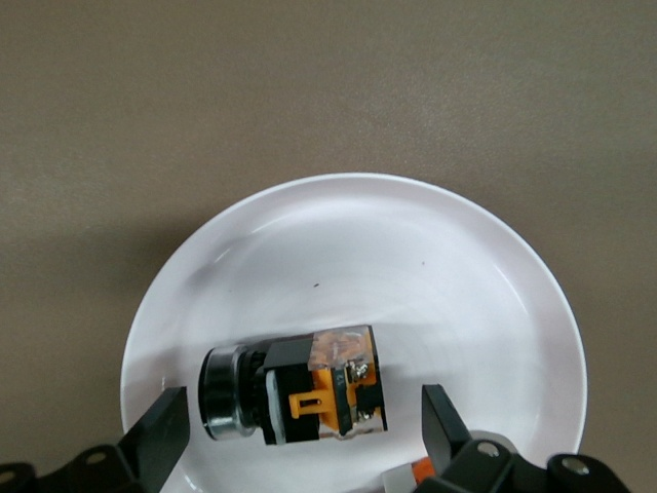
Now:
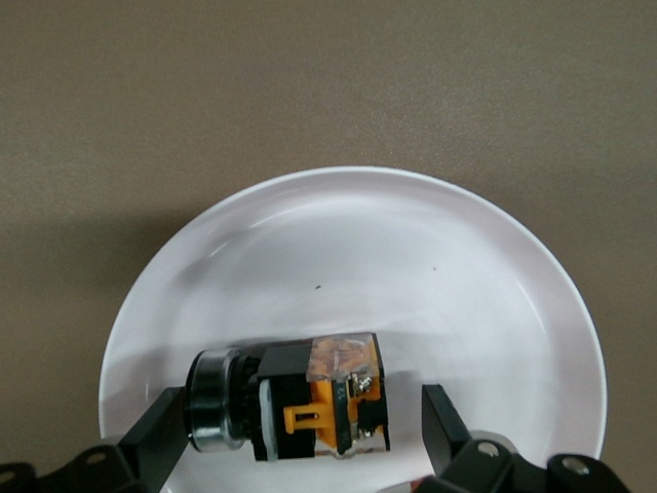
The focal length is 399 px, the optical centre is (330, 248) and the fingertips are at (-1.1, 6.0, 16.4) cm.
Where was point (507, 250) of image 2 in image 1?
[489, 243]
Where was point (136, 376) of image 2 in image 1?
[153, 375]
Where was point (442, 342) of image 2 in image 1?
[434, 331]
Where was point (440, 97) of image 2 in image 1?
[420, 104]
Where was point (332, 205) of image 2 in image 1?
[325, 210]
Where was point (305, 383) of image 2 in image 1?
[307, 372]
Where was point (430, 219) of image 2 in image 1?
[417, 218]
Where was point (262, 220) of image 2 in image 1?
[262, 226]
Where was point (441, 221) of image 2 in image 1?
[428, 220]
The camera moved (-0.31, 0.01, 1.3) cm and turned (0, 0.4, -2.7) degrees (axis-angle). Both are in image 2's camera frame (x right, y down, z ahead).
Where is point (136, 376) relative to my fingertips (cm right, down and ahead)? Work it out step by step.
In image 1: (153, 375)
Lens distortion: small
With the camera's turn undone = (153, 375) rotated by (0, -0.4, 2.7) degrees = (144, 367)
Shift in y = 367 − 376 = -9 px, too small to triangulate
Estimated depth ≈ 15.0 cm
Right of the camera = (x − centre x) × depth ÷ focal length = (136 − 330) × 15.0 ÷ 399 = -7.3 cm
Down from the camera = (y − centre y) × depth ÷ focal length = (376 − 248) × 15.0 ÷ 399 = 4.8 cm
From the fingertips = (right, down, depth) − fingertips = (-7.3, 4.8, 15.0) − (-1.1, 6.0, 16.4) = (-6.2, -1.2, -1.4) cm
Between the fingers? no
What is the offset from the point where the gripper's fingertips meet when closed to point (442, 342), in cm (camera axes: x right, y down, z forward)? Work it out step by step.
In image 1: (434, 331)
Lens distortion: small
With the camera's turn undone = (434, 331) rotated by (0, -0.4, 2.7) degrees = (427, 336)
Shift in x = 427 − 442 = -15 px
Pixels from centre = 427 − 330 = 97 px
Depth = (focal length × move right − pixels from centre × move ahead) ÷ shift = (399 × (-0.31) − 97 × 1.3) ÷ (-15) = (-123.69 − 126.1) ÷ (-15) = -249.79 ÷ (-15) = 16.7 cm
Right of the camera = (x − centre x) × depth ÷ focal length = (442 − 330) × 16.7 ÷ 399 = 4.7 cm
Down from the camera = (y − centre y) × depth ÷ focal length = (342 − 248) × 16.7 ÷ 399 = 3.9 cm
From the fingertips = (right, down, depth) − fingertips = (4.7, 3.9, 16.7) − (-1.1, 6.0, 16.4) = (5.8, -2.1, 0.3) cm
Between the fingers? no
